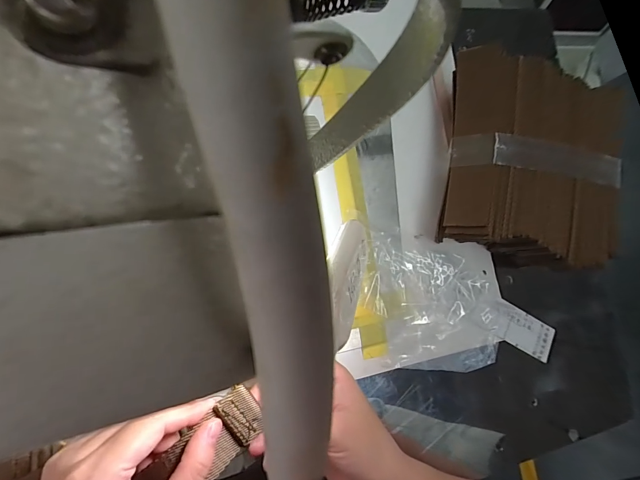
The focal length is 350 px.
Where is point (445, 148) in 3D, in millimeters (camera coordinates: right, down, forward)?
(112, -81, 306)

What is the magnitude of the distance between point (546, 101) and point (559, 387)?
11.01 inches

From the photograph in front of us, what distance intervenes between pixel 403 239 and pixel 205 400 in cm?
21.0

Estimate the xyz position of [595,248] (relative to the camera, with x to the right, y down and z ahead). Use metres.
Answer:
(0.222, 0.007, 0.277)

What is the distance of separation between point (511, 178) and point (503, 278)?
11.2 cm

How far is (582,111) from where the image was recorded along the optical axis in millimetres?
278

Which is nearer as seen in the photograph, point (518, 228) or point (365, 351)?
point (518, 228)

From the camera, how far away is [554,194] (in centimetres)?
27.6

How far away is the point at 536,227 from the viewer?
270 millimetres

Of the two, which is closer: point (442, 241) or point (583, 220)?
point (583, 220)

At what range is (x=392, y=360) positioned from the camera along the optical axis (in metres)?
0.304

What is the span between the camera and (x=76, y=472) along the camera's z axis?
0.164 m

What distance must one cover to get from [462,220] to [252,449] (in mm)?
225

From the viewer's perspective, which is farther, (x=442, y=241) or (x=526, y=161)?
(x=442, y=241)

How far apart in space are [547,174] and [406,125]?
129 mm

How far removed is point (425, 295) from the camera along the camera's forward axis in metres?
0.308

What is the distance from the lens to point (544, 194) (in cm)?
27.5

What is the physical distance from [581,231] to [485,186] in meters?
0.085

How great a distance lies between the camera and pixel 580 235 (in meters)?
0.274

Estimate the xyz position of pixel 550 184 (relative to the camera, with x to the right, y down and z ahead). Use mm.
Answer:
(185, -45, 276)

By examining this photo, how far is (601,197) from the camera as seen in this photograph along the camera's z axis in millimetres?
272
